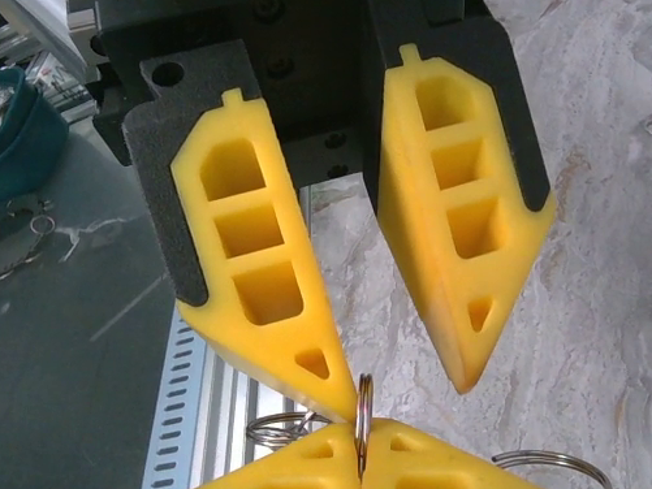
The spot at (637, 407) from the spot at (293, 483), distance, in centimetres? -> The segment joining the spot at (637, 407) and the spot at (293, 483) has a length of 25.5 cm.
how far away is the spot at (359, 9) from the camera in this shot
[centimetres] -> The spot at (359, 9) lies at roughly 10.8 cm from the camera.
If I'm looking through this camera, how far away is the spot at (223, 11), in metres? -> The range from the camera to the spot at (223, 11) is 0.101 m.
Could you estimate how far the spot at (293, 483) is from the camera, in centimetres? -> In camera coordinates, the spot at (293, 483) has a depth of 7.1 cm.
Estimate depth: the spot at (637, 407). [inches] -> The distance between the lens and the spot at (637, 407) is 10.0 in.
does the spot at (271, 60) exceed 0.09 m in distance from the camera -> yes
